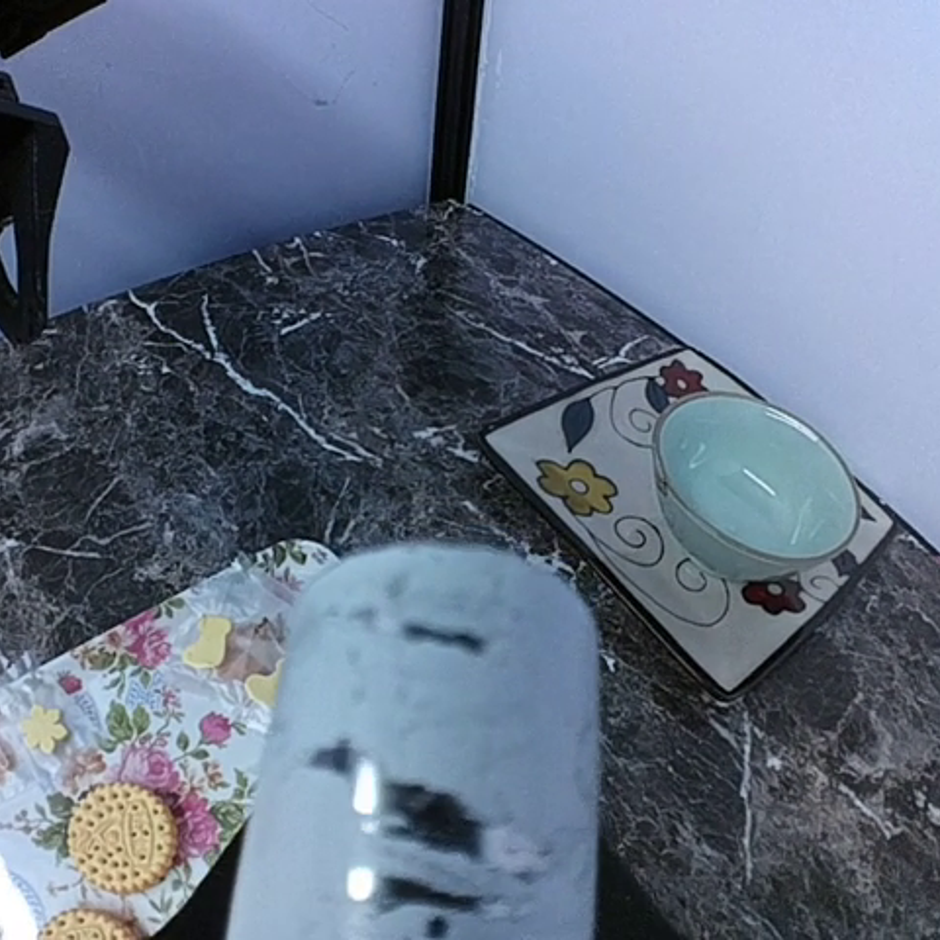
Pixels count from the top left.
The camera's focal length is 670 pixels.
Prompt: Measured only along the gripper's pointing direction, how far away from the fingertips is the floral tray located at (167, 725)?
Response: Approximately 134 mm

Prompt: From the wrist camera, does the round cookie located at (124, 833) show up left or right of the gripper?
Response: Left

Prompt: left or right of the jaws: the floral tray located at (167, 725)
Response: Left

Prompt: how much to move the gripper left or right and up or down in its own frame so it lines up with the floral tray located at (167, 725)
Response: Left by 113 mm, then down by 133 mm

